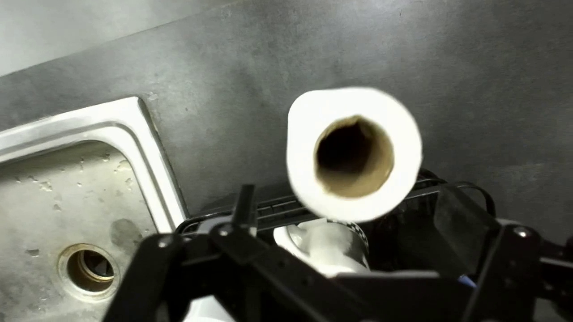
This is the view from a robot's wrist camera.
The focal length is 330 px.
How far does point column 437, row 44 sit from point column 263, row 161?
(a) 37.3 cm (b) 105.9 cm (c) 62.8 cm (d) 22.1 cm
(d)
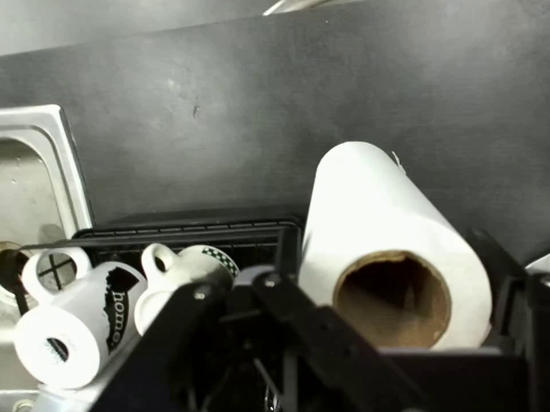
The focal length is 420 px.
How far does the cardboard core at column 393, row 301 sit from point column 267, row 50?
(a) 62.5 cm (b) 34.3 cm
(b)
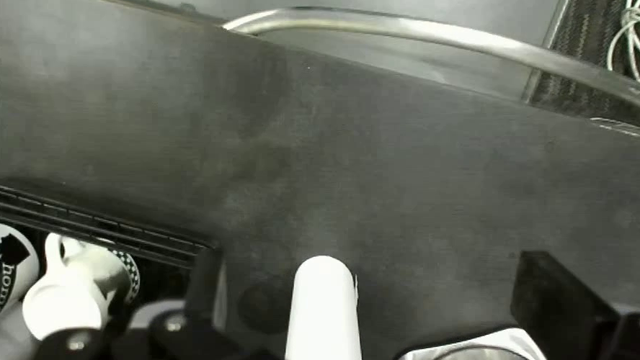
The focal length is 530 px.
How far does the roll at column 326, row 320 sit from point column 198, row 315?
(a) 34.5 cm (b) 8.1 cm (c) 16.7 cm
(a)
